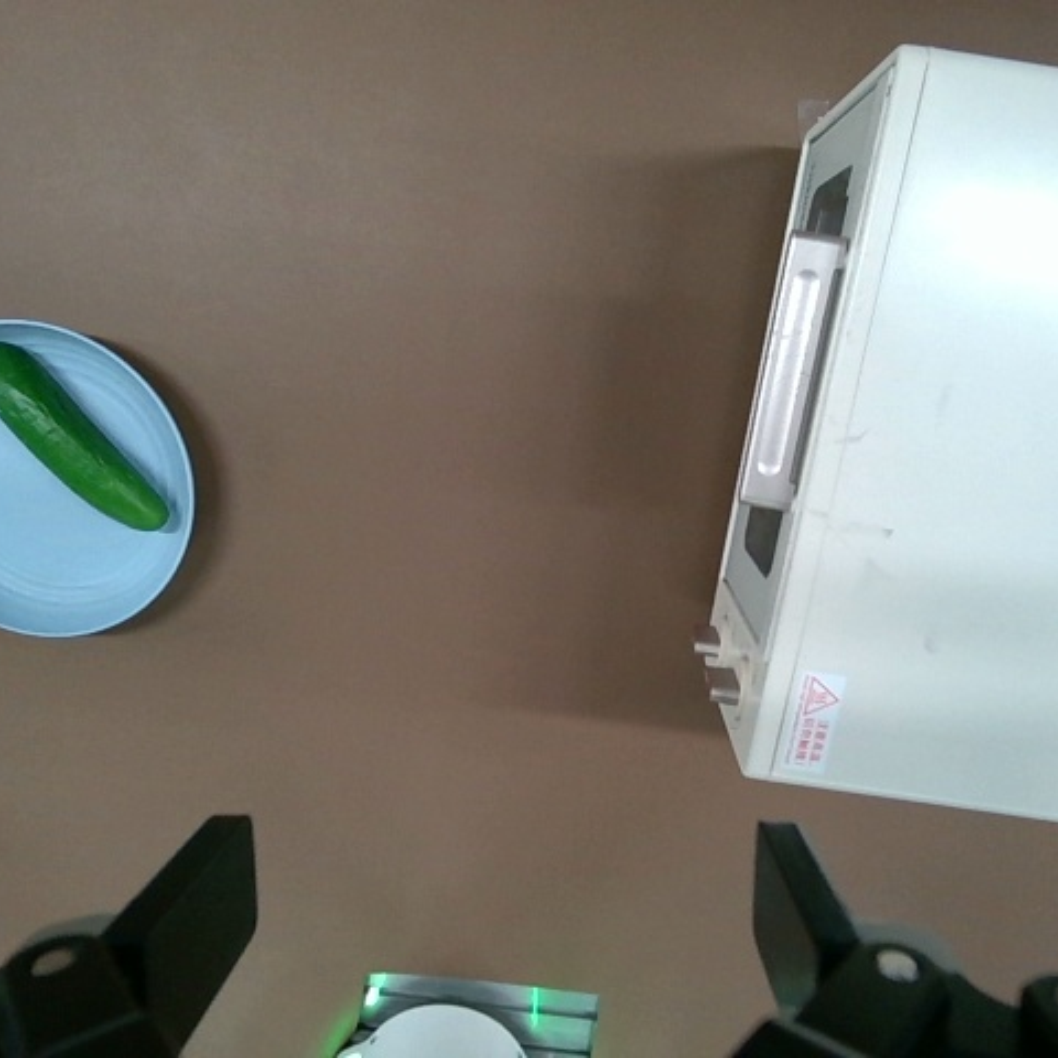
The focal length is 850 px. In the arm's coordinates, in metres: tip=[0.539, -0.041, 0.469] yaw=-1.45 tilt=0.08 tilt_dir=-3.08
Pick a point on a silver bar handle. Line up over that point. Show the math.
Silver bar handle: pixel (812, 254)
Where the gripper would land: (565, 469)
Error right in the image ≈ 0.123 m
Error up in the image ≈ 0.126 m
Image right, in the arm's axes = (cos(yaw), sin(yaw)) = (cos(-1.45), sin(-1.45)) = (0.121, -0.993)
Image up, in the arm's axes = (-sin(yaw), cos(yaw)) = (0.993, 0.121)
Move = error right * image right + error up * image up = 0.123 * (0.121, -0.993) + 0.126 * (0.993, 0.121) = (0.140, -0.107) m
Target = tip + move = (0.539, -0.041) + (0.140, -0.107) = (0.679, -0.148) m
Distance to move = sqrt(0.140^2 + (-0.107)^2) = 0.176 m
Lined up before the move (within 0.02 m)? 0.176 >= 0.02, so no
